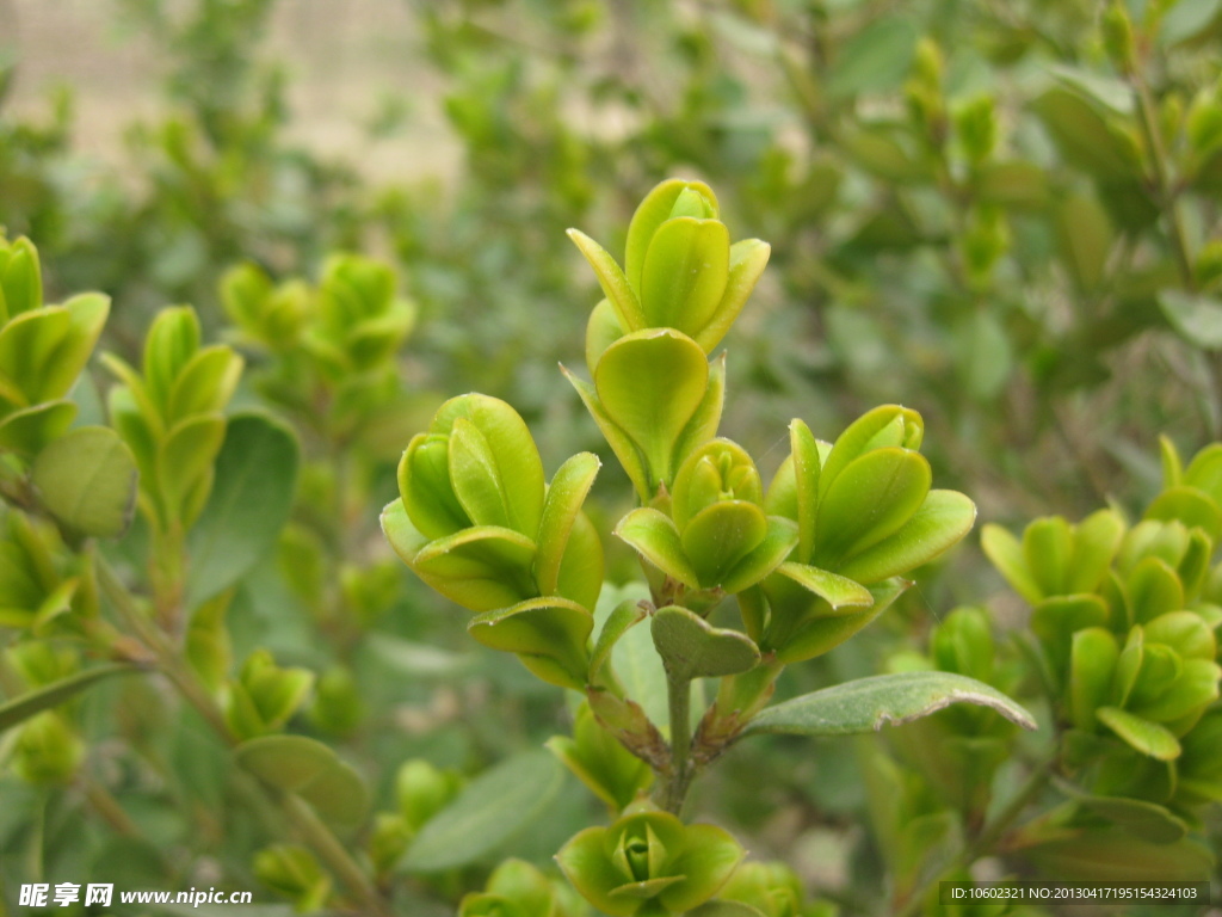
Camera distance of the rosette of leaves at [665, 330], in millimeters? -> Depth: 84mm.
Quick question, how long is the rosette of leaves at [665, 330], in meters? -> About 0.021m.
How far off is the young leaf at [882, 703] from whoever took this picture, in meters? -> Close to 0.090m.
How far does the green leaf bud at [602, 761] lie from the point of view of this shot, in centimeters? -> Somewhere near 10.3cm.
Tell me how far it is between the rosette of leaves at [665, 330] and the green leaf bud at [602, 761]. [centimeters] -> Somewhere around 3.7cm.
